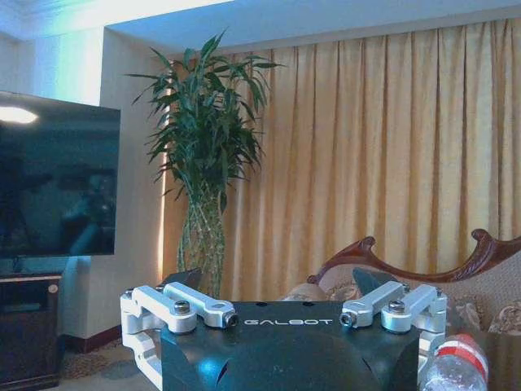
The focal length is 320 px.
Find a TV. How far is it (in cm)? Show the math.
Pixel: (59, 146)
Opposite edges: (60, 101), (60, 255)
Size in the image = 255 - 101 = 154 px
True size: about 92.6 cm
Distance from the camera = focal length * true size / size in the image = 320 * 92.6 / 154 = 192.4 cm
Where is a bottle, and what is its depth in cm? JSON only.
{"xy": [458, 366], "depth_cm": 38.3}
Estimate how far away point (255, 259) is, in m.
2.59
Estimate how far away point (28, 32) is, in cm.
240.5
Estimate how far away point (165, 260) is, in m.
2.85
